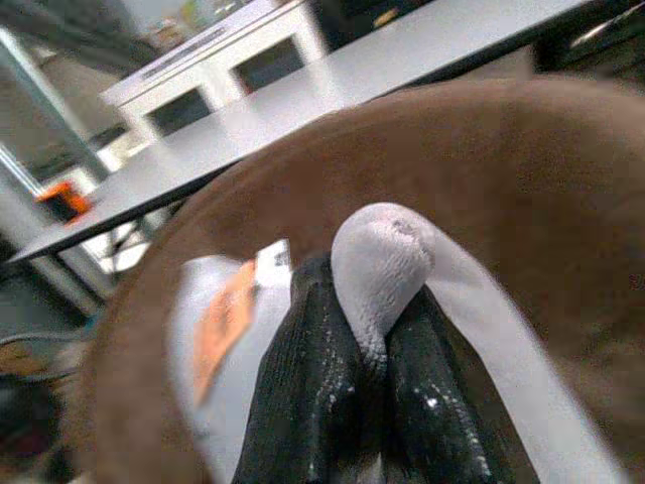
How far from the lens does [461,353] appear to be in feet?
0.204

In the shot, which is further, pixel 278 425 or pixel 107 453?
pixel 107 453

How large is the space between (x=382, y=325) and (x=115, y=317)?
60.3 centimetres

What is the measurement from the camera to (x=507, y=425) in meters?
0.059

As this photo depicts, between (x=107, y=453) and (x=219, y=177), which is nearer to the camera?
(x=107, y=453)

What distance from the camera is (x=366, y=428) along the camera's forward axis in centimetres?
6.5

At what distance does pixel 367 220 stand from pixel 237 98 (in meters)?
1.334

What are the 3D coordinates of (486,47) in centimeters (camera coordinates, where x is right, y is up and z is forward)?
(25.6, 30.2, 63.4)

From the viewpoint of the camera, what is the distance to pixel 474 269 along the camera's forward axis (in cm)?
11.5

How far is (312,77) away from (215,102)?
1.338ft

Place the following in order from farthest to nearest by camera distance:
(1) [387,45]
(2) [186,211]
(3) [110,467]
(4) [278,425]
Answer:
1. (1) [387,45]
2. (2) [186,211]
3. (3) [110,467]
4. (4) [278,425]

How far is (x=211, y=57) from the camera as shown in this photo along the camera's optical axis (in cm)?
123.6

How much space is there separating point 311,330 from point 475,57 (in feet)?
2.247

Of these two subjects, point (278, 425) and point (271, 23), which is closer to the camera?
point (278, 425)

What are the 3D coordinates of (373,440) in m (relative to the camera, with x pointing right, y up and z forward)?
(0.008, -0.032, 0.066)

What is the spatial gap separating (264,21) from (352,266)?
128.6 cm

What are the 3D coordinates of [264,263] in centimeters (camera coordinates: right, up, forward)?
(-2.3, -0.9, 16.2)

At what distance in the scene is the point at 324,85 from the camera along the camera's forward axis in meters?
0.897

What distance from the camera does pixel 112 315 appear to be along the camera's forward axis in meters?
0.579

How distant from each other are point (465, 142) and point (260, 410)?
51.6cm

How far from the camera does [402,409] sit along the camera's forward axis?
59mm

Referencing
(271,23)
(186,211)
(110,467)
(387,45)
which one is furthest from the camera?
(271,23)

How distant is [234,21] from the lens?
1.194 m
